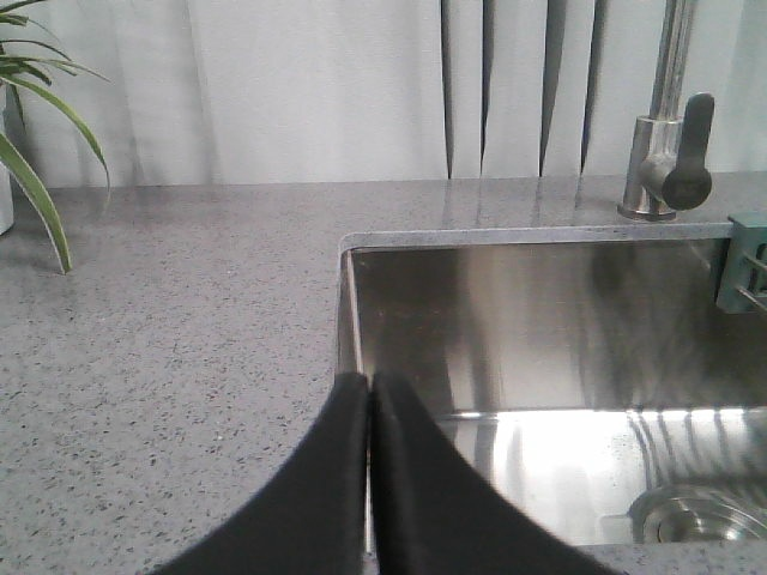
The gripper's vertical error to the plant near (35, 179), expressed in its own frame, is 35mm down.
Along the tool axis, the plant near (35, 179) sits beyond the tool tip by 350mm.
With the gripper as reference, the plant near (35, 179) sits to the left.
